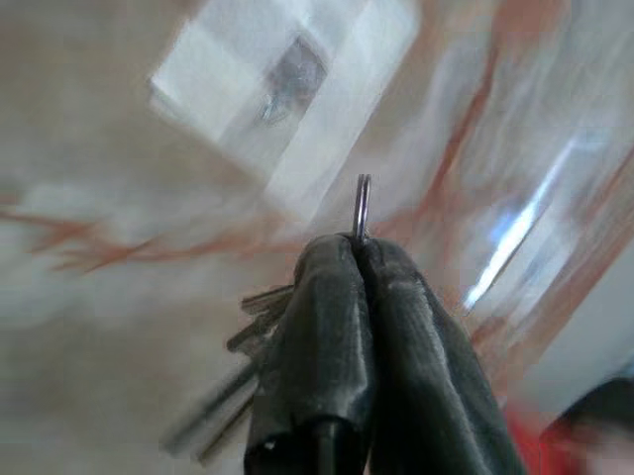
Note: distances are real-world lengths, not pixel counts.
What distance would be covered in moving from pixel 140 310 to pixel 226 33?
12.2 cm

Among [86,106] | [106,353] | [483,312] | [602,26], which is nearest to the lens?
[86,106]

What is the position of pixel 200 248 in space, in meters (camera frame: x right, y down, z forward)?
(-0.050, 0.008, 0.181)

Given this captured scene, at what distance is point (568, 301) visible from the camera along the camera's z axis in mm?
481

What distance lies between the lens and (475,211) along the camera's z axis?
0.282 metres

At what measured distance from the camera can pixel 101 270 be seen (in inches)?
6.36

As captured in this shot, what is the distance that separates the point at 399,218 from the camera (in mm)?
243

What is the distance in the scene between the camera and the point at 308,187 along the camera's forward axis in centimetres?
19.6

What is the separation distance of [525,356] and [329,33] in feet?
1.575

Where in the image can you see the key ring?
(364, 206)

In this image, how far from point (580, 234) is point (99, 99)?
444mm

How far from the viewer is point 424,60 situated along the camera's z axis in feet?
0.648

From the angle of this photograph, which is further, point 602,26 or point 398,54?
point 602,26

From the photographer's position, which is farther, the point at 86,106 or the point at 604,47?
the point at 604,47

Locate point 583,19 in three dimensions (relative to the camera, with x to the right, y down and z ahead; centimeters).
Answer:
(17.2, -13.4, 24.7)

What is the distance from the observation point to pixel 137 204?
0.515 feet

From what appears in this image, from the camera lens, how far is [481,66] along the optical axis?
0.220 meters

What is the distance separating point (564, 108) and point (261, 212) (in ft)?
0.784
